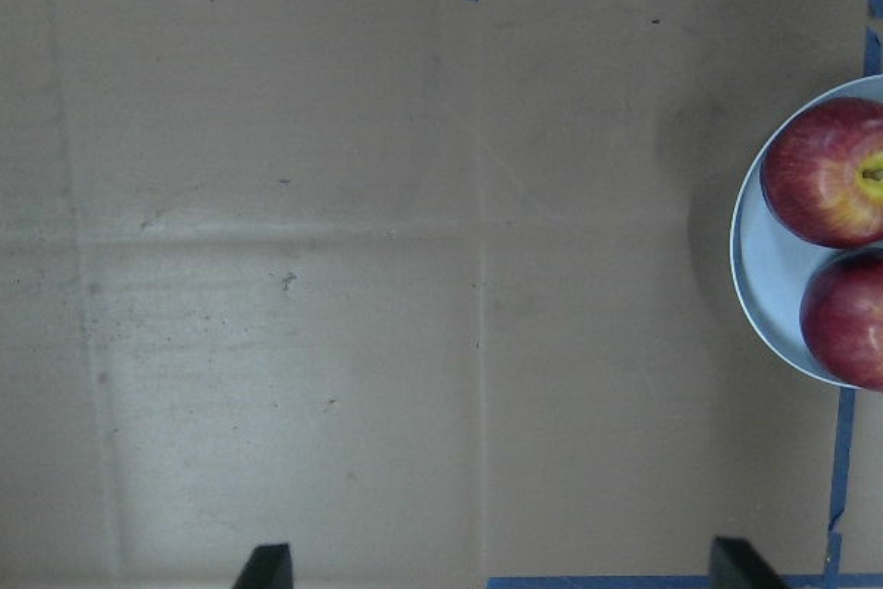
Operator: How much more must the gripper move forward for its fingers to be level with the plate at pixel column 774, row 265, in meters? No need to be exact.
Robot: 0.25 meters.
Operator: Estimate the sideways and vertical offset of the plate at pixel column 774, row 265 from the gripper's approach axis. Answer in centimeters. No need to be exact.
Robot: Right: 18 centimeters; up: 6 centimeters.
